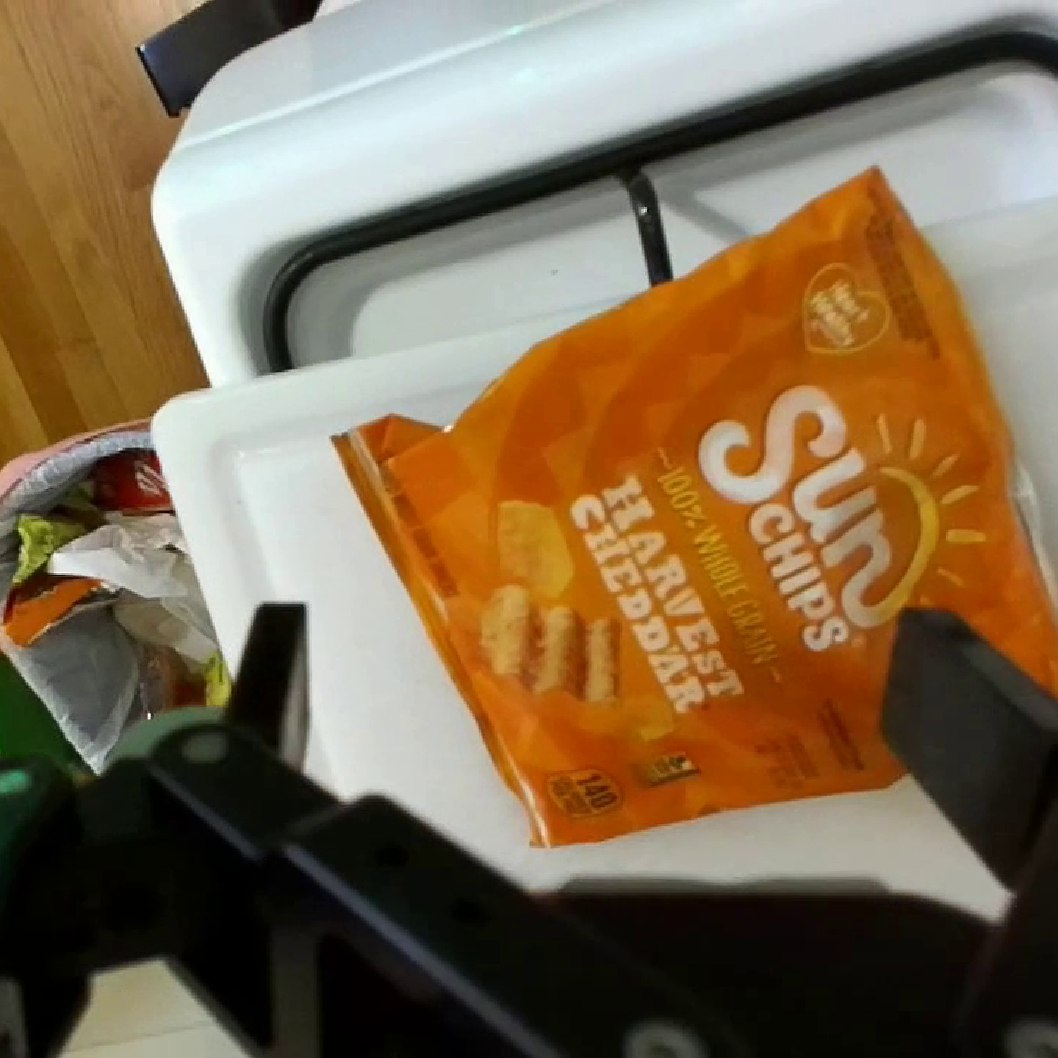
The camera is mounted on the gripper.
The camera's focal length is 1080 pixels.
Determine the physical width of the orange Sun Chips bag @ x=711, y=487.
14.7 centimetres.

